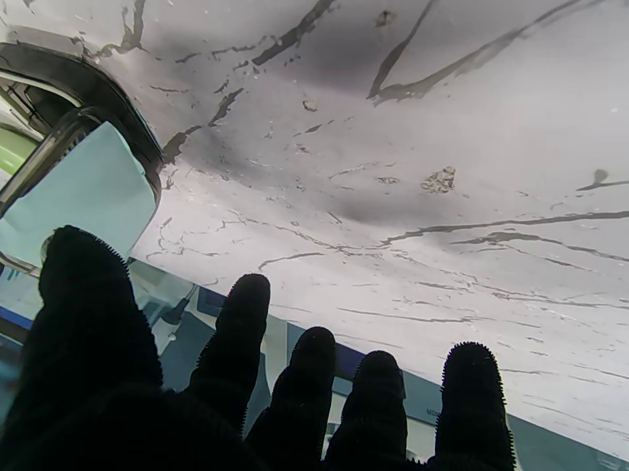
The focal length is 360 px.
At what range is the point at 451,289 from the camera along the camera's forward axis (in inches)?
7.63

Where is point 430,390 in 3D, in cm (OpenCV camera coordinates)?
(19.9, 27.0, 63.6)

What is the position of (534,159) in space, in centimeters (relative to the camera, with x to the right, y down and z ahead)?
(5.9, -2.0, 10.2)

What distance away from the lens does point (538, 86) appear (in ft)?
0.278

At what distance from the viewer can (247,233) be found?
24.5 cm

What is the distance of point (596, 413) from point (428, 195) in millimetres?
272

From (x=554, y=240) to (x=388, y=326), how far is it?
0.638ft

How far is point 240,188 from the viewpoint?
0.188 metres

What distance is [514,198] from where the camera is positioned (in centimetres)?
11.8

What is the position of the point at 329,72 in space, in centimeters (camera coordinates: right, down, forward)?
(0.4, -4.5, 10.2)

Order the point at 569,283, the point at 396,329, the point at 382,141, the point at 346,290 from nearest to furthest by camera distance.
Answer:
the point at 382,141
the point at 569,283
the point at 346,290
the point at 396,329

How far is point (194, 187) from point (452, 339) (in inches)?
8.24

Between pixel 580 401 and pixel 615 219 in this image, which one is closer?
pixel 615 219

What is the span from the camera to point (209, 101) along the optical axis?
0.434ft

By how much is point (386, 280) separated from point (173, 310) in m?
0.619

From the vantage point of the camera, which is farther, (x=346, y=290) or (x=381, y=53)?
(x=346, y=290)

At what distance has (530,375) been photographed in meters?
0.268

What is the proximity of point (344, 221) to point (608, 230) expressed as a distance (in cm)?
9.5

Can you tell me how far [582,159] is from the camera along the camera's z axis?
0.097 m

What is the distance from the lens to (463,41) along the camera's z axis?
8.2cm

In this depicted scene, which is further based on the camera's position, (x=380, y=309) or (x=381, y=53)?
(x=380, y=309)

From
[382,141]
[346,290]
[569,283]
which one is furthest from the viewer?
[346,290]
